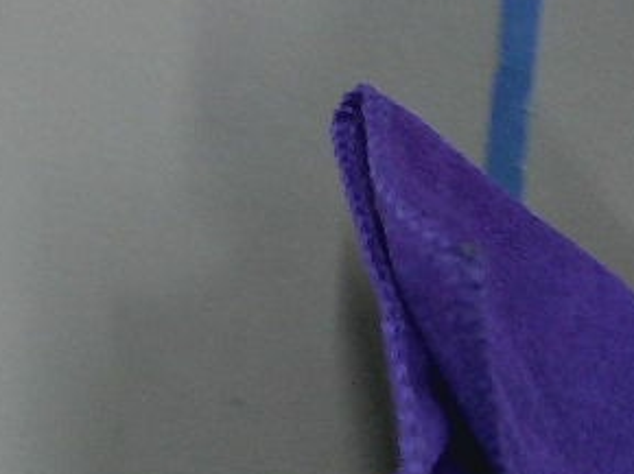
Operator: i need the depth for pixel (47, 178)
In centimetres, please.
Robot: 27.0
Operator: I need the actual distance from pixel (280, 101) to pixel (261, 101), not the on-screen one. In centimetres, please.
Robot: 0.5
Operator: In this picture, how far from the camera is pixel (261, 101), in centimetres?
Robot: 26.3
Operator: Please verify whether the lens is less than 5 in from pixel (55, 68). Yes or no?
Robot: no
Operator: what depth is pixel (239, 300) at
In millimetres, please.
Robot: 268
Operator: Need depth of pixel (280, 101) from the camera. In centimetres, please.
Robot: 26.3
